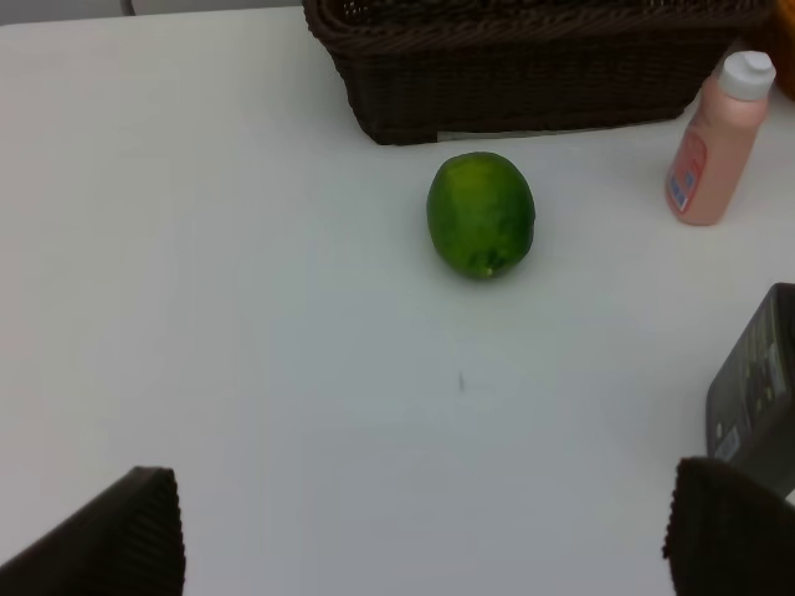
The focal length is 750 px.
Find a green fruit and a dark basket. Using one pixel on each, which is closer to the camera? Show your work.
Green fruit: pixel (480, 214), depth ≈ 41.8 cm
Dark basket: pixel (534, 63), depth ≈ 46.4 cm
Compare the depths: 41.8 < 46.4
Closer to the camera: green fruit
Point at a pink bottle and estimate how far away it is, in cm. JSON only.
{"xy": [716, 143], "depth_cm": 42.7}
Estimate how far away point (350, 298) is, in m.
0.446
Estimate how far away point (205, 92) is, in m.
0.575
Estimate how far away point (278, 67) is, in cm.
59.2
